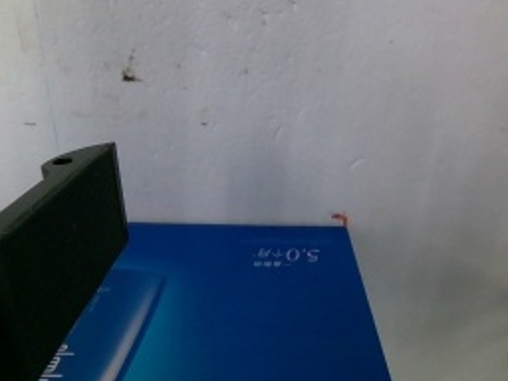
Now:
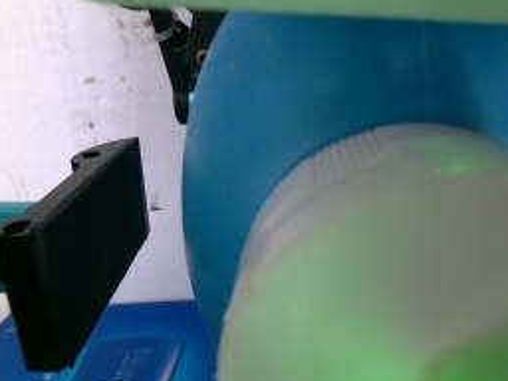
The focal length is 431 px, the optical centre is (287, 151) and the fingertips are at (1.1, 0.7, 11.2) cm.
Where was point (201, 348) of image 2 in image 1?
[186, 291]
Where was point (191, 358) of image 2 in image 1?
[173, 302]
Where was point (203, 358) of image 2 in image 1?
[194, 304]
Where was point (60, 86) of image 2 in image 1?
out of view
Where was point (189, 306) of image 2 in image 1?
[173, 230]
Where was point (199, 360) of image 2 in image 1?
[188, 307]
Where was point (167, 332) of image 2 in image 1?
[140, 265]
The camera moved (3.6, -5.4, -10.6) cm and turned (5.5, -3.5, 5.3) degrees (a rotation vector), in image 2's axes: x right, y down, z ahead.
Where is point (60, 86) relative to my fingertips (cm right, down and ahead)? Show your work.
Same point in image 1: out of view, so can't triangulate
Estimated depth ≈ 29.6 cm
Right of the camera = (x − centre x) × depth ÷ focal length = (60 − 287) × 29.6 ÷ 431 = -15.6 cm
Down from the camera = (y − centre y) × depth ÷ focal length = (86 − 151) × 29.6 ÷ 431 = -4.5 cm
Offset = (right, down, depth) − fingertips = (-15.6, -4.5, 29.6) − (1.1, 0.7, 11.2) = (-16.7, -5.2, 18.4) cm
If I closed now, would that point be between the fingertips? no
